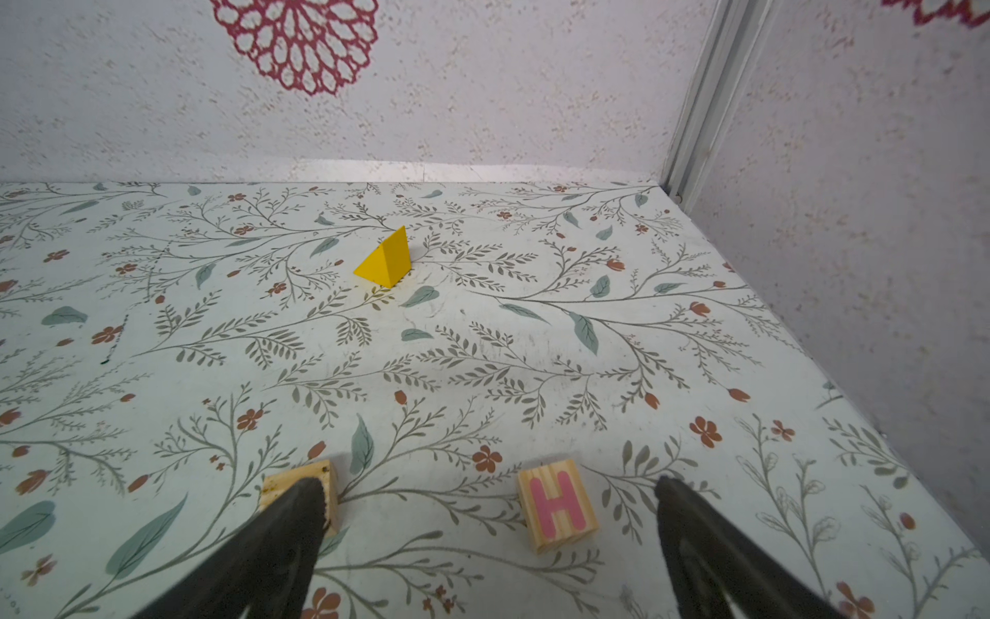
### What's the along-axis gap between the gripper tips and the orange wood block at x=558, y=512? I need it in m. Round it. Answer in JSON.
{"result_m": 0.04}

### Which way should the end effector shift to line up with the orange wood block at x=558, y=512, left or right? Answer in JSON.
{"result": "right"}

